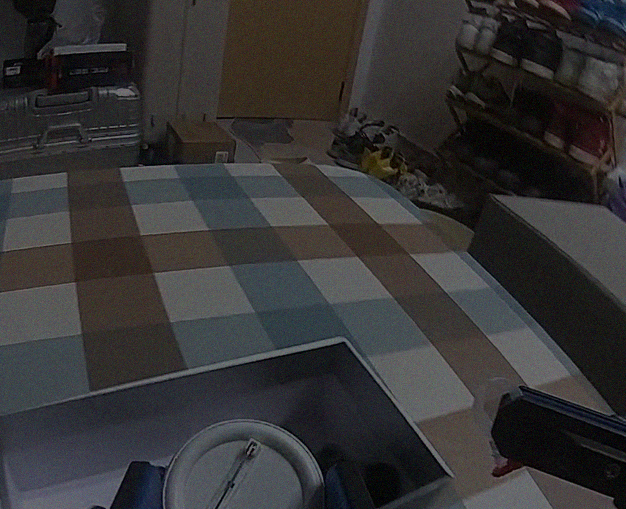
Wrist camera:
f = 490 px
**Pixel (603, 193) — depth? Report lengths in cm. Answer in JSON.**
{"answer_cm": 134}

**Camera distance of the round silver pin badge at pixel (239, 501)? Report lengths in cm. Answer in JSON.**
{"answer_cm": 11}

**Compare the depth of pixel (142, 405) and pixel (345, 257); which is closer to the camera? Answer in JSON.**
{"answer": "pixel (142, 405)"}

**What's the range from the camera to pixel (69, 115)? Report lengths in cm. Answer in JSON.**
{"answer_cm": 124}

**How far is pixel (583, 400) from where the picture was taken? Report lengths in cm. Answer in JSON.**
{"answer_cm": 36}

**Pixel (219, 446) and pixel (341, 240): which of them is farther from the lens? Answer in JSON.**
{"answer": "pixel (341, 240)"}

